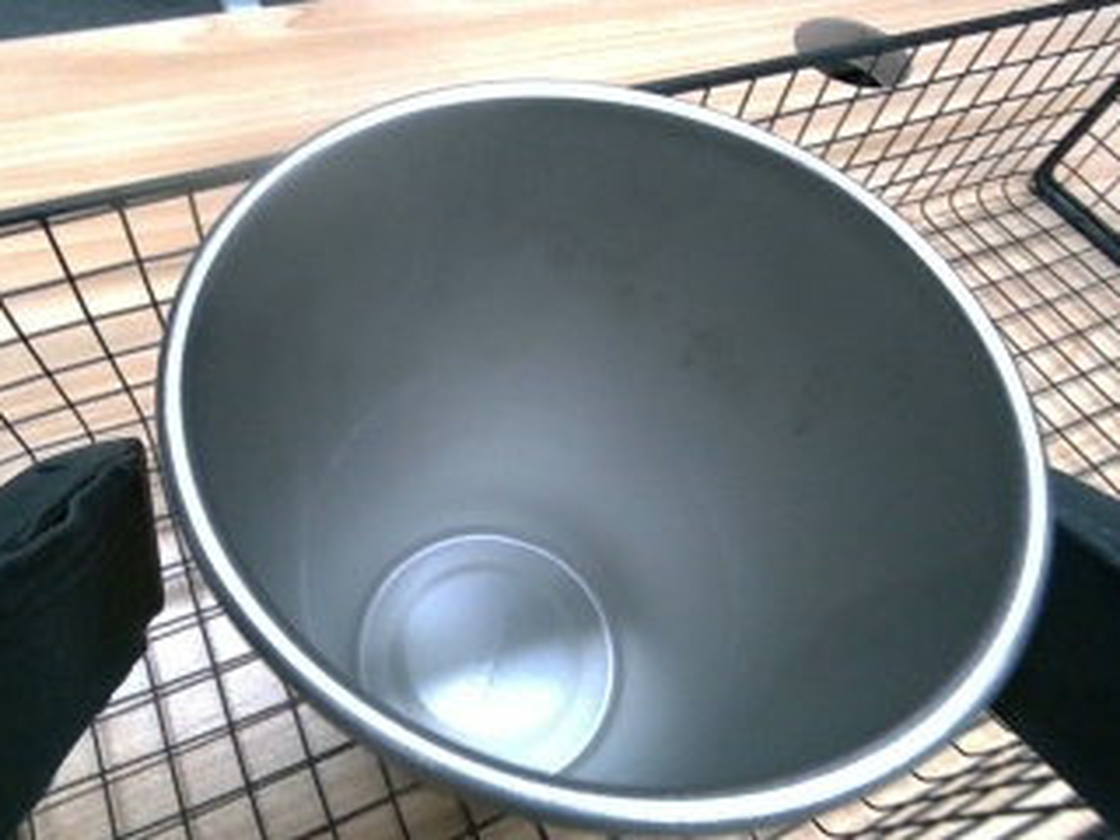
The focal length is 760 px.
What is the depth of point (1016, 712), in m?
0.071
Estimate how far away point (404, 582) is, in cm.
16.2
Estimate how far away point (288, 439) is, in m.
0.104
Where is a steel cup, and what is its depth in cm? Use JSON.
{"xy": [603, 435], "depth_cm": 13.6}
